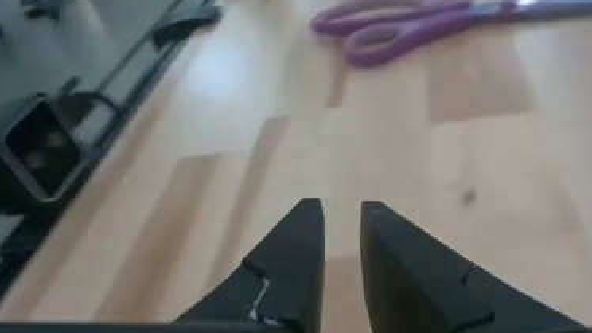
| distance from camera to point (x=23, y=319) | 21.3 centimetres |
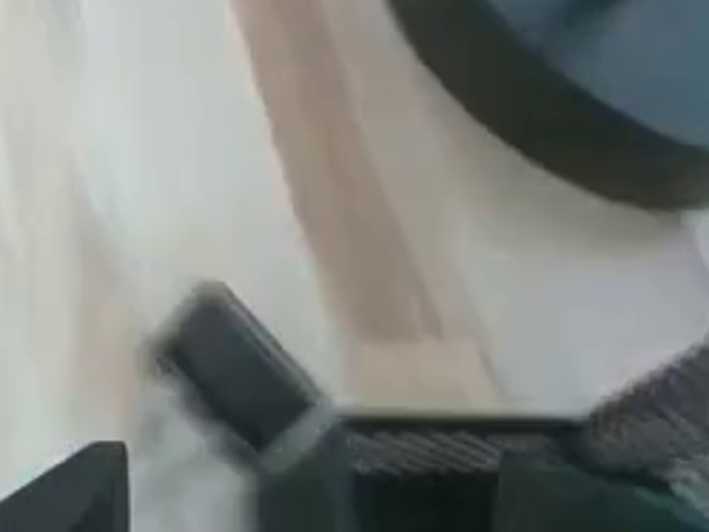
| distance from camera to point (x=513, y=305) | 24.0 centimetres |
